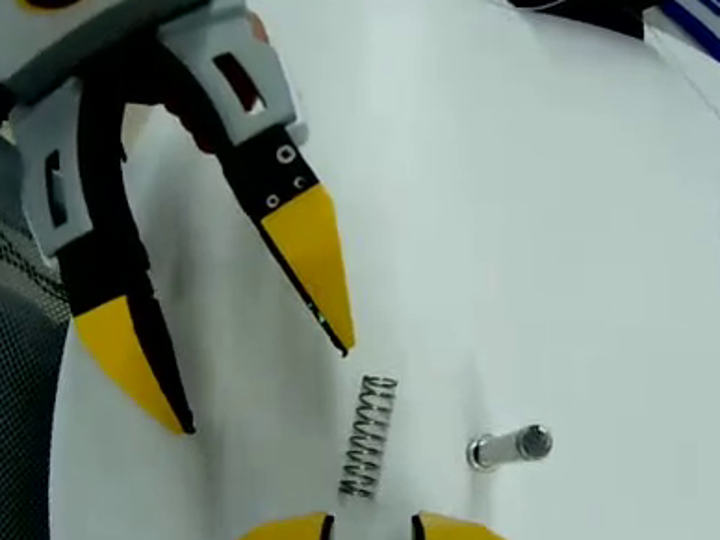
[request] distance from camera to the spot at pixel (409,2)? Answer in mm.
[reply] Roughly 374 mm
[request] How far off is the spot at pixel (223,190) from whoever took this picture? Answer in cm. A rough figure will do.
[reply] Roughly 23 cm
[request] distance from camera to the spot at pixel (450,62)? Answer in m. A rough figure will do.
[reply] Roughly 0.30 m
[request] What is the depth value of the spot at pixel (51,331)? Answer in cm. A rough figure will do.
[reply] Roughly 20 cm
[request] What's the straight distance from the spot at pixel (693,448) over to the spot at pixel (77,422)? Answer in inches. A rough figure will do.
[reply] Roughly 13 in
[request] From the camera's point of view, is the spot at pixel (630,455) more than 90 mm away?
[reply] Yes
